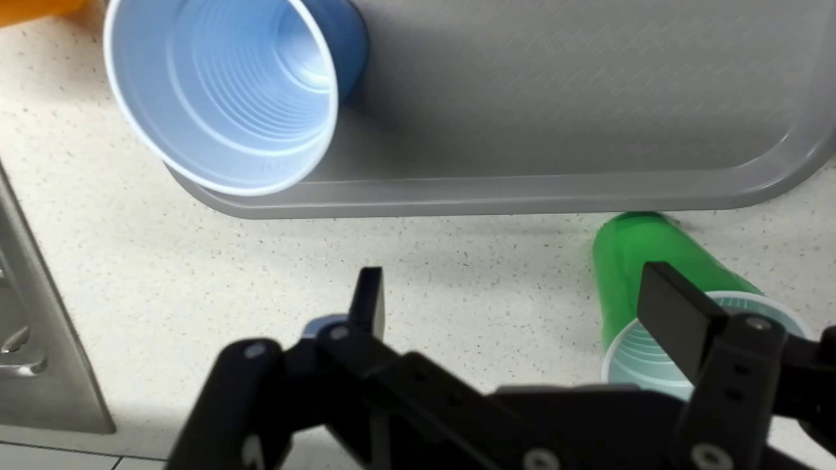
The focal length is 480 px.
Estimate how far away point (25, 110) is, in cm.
33.3
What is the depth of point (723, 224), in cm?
31.3
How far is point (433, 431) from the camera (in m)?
0.080
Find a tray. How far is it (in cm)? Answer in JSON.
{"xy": [535, 105], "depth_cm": 28.8}
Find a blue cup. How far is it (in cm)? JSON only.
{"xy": [233, 70], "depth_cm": 24.5}
